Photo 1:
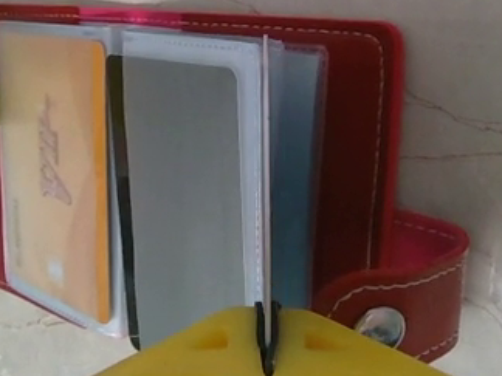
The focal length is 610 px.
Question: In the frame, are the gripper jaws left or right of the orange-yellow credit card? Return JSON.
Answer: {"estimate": "right"}

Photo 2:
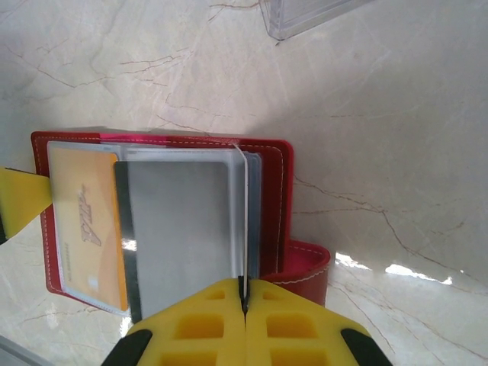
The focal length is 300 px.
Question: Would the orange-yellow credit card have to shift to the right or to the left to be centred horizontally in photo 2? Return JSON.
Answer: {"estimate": "right"}

